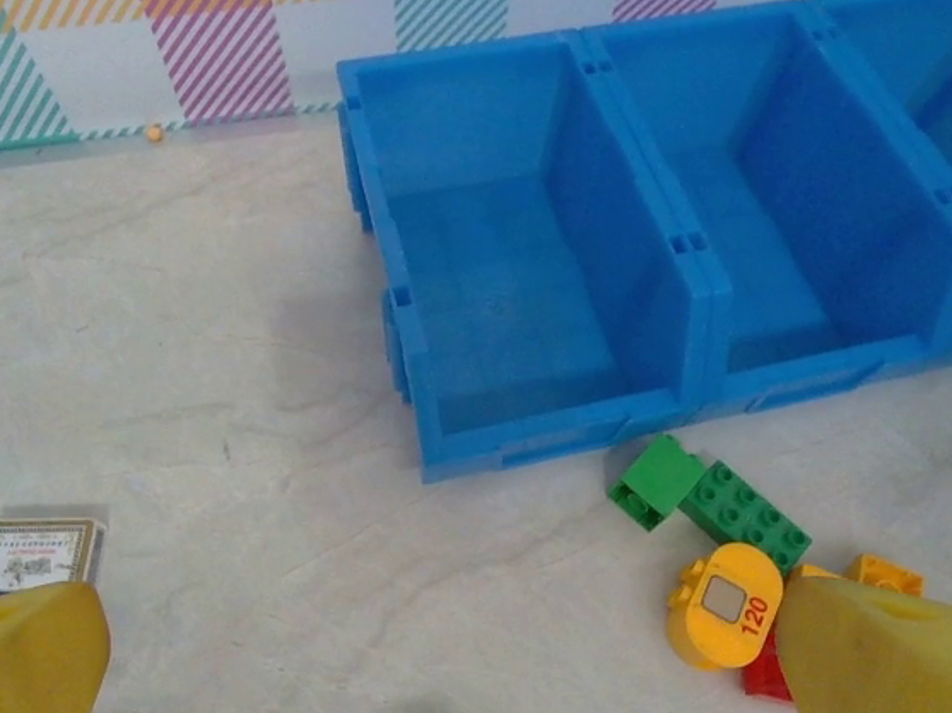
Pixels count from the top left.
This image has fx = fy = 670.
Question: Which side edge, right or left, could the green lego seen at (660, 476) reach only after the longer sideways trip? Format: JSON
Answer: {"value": "left"}

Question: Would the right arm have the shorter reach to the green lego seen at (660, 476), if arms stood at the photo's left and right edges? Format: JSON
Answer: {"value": "yes"}

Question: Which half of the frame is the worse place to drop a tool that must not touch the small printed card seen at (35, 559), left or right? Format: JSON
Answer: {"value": "left"}

